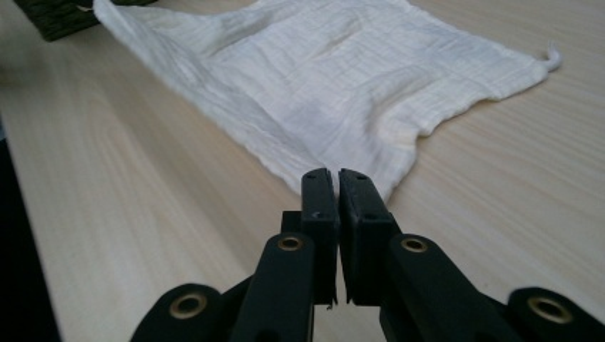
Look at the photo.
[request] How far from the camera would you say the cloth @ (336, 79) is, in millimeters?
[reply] The cloth @ (336, 79) sits about 263 millimeters away.
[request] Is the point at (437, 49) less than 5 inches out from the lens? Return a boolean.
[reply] false
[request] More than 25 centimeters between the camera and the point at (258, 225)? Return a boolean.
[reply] false
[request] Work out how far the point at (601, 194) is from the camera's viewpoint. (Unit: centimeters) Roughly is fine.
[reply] Somewhere near 18 centimeters.
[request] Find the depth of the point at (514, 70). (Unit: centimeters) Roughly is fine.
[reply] Estimated at 25 centimeters.
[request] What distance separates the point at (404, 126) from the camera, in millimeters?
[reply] Its depth is about 224 millimeters.
